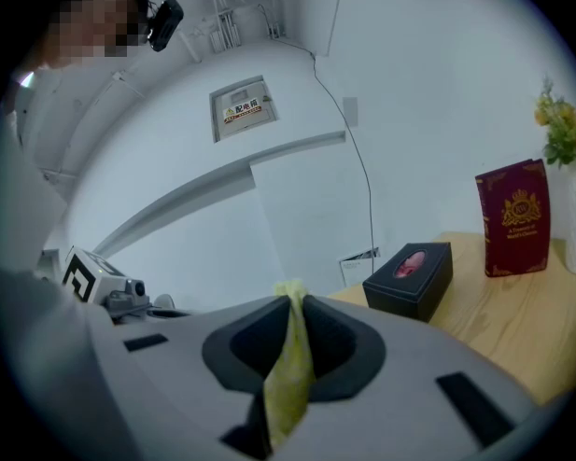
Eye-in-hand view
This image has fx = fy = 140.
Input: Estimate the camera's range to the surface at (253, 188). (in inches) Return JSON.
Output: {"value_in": 37}
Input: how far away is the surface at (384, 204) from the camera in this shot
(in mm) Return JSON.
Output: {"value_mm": 812}
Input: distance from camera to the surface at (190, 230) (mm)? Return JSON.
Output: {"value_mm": 982}
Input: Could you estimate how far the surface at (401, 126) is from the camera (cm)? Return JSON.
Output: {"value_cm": 44}
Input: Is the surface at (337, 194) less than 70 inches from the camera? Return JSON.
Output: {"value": true}
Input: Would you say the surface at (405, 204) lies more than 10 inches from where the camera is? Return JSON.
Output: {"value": true}
